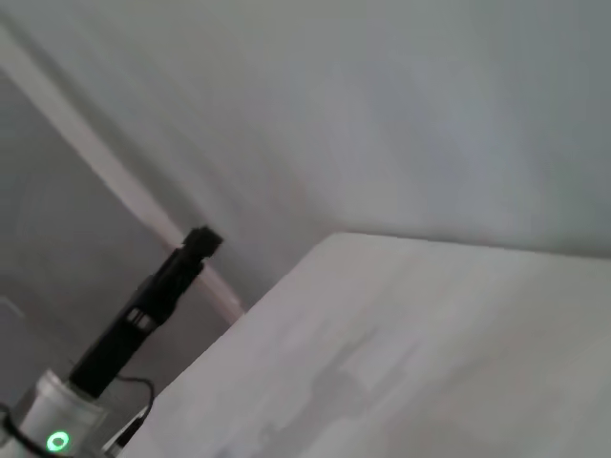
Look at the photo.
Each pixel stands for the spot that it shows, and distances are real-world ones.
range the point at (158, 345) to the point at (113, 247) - 23.9 cm
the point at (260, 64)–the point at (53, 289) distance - 84.0 cm
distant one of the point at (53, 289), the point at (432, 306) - The point at (53, 289)
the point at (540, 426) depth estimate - 37.8 cm
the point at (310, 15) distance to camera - 52.7 cm
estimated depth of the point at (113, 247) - 126.9 cm
